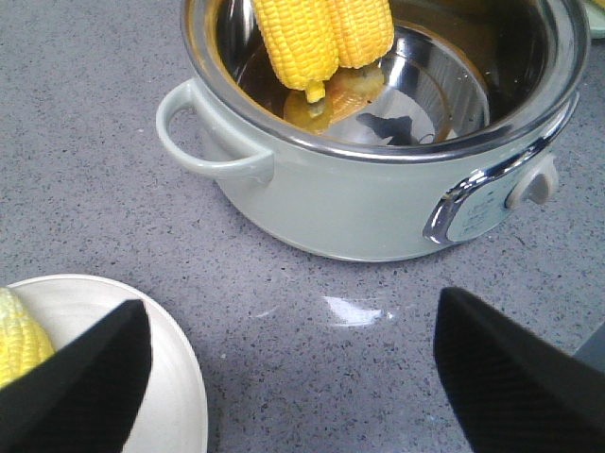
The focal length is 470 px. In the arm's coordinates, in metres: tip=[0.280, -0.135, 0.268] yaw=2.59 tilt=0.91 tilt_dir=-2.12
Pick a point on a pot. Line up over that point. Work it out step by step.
Pot: pixel (359, 208)
Going straight down, the gripper lands at: (287, 417)
Offset right in the image ≈ 0.038 m
Offset up in the image ≈ 0.094 m
Image right, in the arm's axes = (cos(yaw), sin(yaw)) = (cos(2.59), sin(2.59)) = (-0.852, 0.524)
Image up, in the arm's axes = (-sin(yaw), cos(yaw)) = (-0.524, -0.852)
Move = offset right × image right + offset up × image up = 0.038 × (-0.852, 0.524) + 0.094 × (-0.524, -0.852) = (-0.082, -0.060) m
Goal = tip + move = (0.280, -0.135) + (-0.082, -0.060) = (0.198, -0.195) m
Distance to move = √((-0.082)² + (-0.060)²) = 0.102 m
Lined up before the move (within 0.02 m)? 0.102 ≥ 0.02, so no
